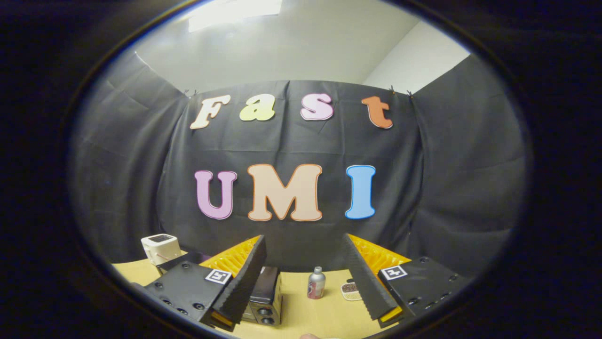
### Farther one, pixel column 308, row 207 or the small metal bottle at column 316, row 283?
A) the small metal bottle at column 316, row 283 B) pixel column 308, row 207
B) pixel column 308, row 207

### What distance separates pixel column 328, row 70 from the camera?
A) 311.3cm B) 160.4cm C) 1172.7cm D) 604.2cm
B) 160.4cm

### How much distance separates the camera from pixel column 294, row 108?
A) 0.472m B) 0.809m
B) 0.809m

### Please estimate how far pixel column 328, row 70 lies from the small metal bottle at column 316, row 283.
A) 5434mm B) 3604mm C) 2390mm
C) 2390mm

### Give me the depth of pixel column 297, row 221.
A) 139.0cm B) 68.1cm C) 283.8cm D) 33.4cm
B) 68.1cm

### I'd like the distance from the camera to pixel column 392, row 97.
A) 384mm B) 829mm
B) 829mm

